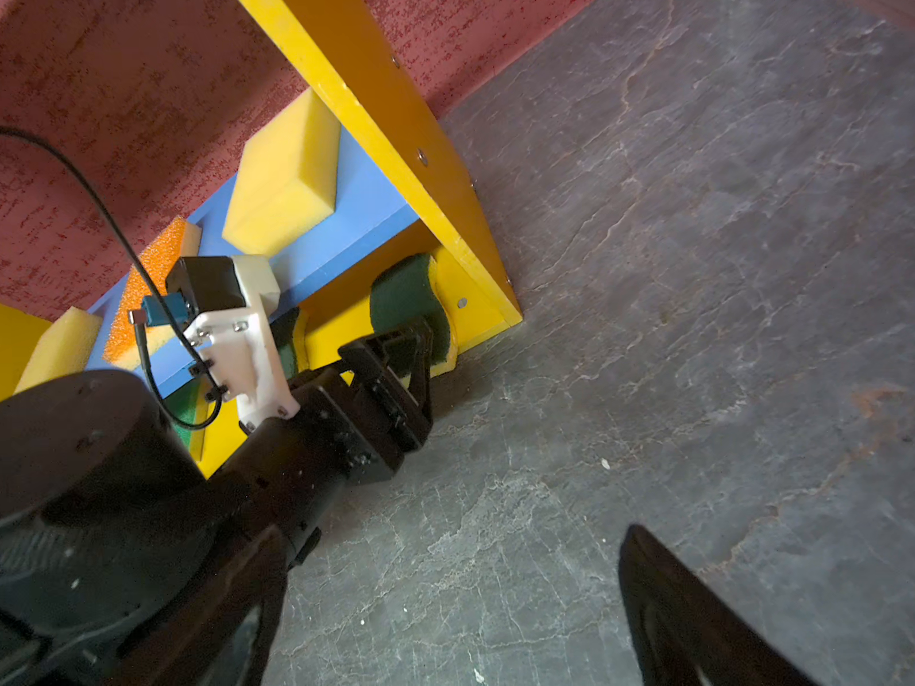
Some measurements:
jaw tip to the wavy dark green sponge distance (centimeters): 27
